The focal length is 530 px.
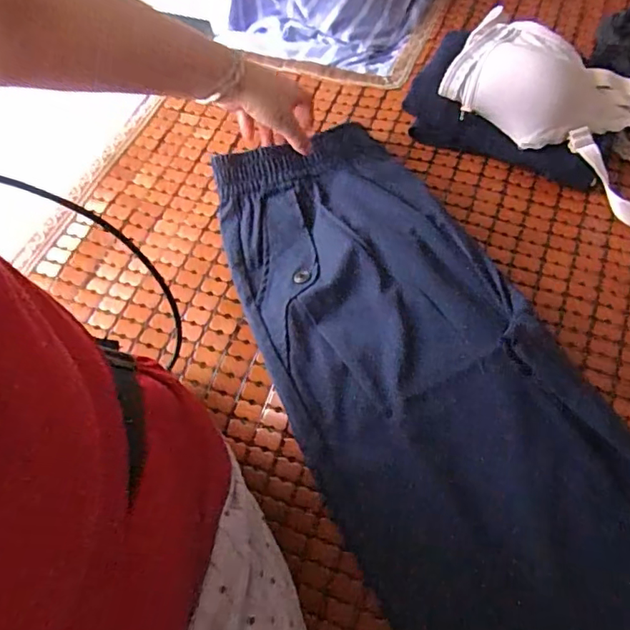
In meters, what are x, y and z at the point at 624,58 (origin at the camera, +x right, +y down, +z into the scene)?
(0.393, -0.325, 0.612)

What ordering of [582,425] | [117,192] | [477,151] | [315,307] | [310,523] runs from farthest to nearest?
[117,192] > [477,151] > [315,307] > [310,523] > [582,425]

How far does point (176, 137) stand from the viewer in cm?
68.6

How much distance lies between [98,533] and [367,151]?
464 millimetres

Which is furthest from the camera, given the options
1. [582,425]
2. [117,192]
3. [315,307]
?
[117,192]

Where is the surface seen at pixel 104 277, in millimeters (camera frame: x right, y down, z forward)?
(-219, -41, 606)

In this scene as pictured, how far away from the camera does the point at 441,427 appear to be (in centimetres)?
44.6

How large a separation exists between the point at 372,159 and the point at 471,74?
138 millimetres

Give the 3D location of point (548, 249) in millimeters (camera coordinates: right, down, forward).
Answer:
(249, -69, 526)

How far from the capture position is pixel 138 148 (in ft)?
2.242

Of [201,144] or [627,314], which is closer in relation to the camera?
[627,314]

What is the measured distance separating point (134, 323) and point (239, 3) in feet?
1.627

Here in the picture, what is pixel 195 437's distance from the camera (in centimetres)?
38.8

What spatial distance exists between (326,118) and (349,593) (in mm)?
539

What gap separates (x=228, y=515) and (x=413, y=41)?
65.4cm

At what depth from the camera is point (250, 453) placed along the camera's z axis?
0.503 m

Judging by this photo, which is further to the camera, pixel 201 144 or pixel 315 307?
pixel 201 144

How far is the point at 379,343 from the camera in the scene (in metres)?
0.495

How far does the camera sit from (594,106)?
547 millimetres

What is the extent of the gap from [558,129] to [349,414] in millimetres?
377

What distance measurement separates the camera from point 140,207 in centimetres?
64.2

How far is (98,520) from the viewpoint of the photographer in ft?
0.942
